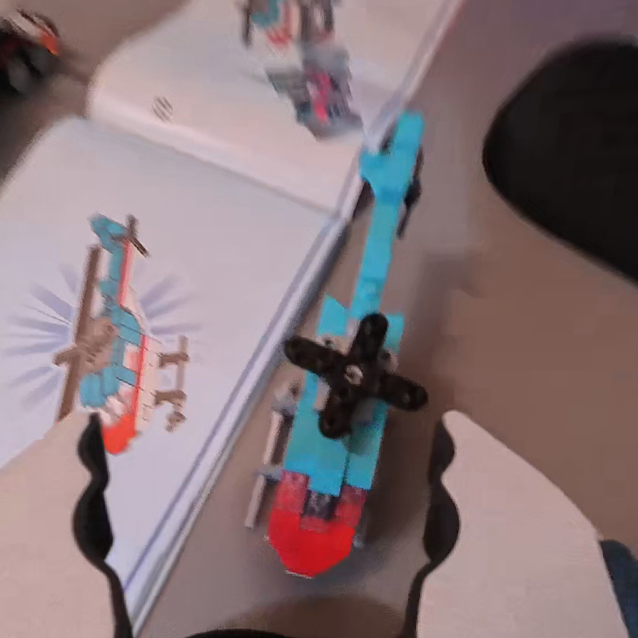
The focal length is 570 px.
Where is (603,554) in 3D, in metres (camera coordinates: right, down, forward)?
(0.042, 0.035, 0.083)

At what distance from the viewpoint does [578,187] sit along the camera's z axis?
26.8cm

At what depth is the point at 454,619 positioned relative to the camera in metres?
0.07

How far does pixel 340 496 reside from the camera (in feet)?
0.51

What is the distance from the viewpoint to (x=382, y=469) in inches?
7.70

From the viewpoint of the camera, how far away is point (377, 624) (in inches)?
6.42

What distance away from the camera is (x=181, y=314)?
0.22 m

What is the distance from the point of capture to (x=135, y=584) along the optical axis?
160 mm

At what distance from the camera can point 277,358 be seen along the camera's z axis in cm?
21.8

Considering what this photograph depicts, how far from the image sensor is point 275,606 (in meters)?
0.16
